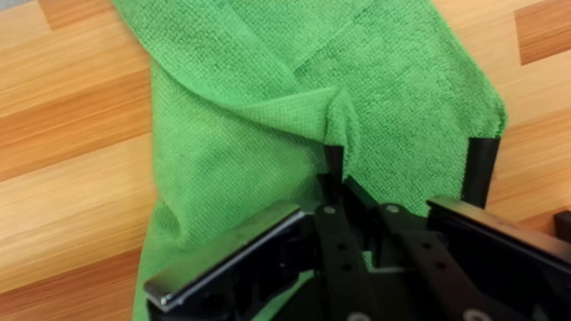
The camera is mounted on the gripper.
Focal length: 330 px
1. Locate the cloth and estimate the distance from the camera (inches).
(231,165), 6.7 in
